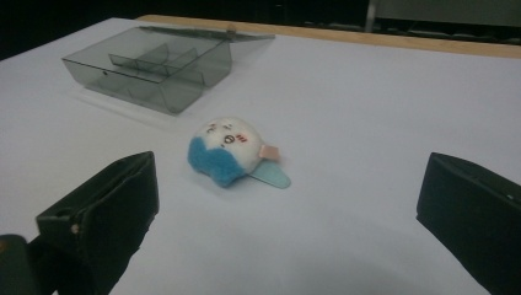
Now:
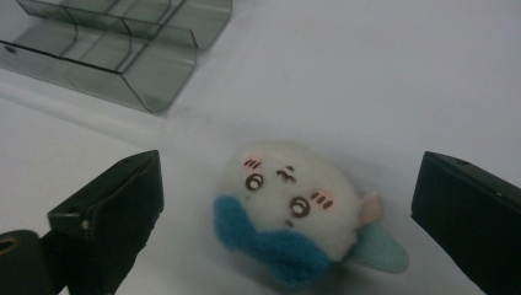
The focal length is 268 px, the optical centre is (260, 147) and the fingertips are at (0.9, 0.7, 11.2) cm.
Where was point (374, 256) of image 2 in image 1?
[269, 177]
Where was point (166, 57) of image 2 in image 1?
[184, 88]
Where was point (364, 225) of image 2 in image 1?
[265, 158]
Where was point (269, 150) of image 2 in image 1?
[223, 118]
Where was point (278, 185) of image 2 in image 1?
[221, 130]
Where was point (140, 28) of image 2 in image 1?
[174, 73]
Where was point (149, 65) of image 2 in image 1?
[173, 91]
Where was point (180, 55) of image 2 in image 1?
[192, 88]
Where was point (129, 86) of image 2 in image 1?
[161, 91]
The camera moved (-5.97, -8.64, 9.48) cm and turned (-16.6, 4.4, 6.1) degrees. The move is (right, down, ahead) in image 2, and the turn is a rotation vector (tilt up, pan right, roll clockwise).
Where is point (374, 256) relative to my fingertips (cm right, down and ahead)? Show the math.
Match in image 1: (269, 177)
Lens distortion: small
With the camera's turn undone = (269, 177) rotated by (16.6, -4.4, -6.1) degrees = (247, 99)
Disparity in y = 99 - 256 = -157 px
Pixels from centre = 99 - 147 = -48 px
Depth = (focal length * move down - pixels from centre * move ahead) / disparity = (268 * (-8.64) - (-48) * 9.48) / (-157) = (-2315.52 - (-455.04)) / (-157) = -1860.48 / (-157) = 11.9 cm
Right of the camera = (x - centre x) * depth / focal length = (374 - 260) * 11.9 / 268 = 5.1 cm
Down from the camera = (y - centre y) * depth / focal length = (256 - 147) * 11.9 / 268 = 4.8 cm
Offset = (right, down, depth) - fingertips = (5.1, 4.8, 11.9) - (0.9, 0.7, 11.2) = (4.2, 4.1, 0.7) cm
Between the fingers? no
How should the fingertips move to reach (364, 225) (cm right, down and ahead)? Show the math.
Match in image 1: (265, 158)
Lens distortion: small
With the camera's turn undone = (265, 158) rotated by (16.6, -4.4, -6.1) degrees = (241, 80)
Disparity in y = 80 - 225 = -145 px
Pixels from centre = 80 - 147 = -67 px
Depth = (focal length * move down - pixels from centre * move ahead) / disparity = (268 * (-8.64) - (-67) * 9.48) / (-145) = (-2315.52 - (-635.16)) / (-145) = -1680.36 / (-145) = 11.6 cm
Right of the camera = (x - centre x) * depth / focal length = (364 - 260) * 11.6 / 268 = 4.5 cm
Down from the camera = (y - centre y) * depth / focal length = (225 - 147) * 11.6 / 268 = 3.4 cm
Offset = (right, down, depth) - fingertips = (4.5, 3.4, 11.6) - (0.9, 0.7, 11.2) = (3.6, 2.7, 0.4) cm
Between the fingers? no
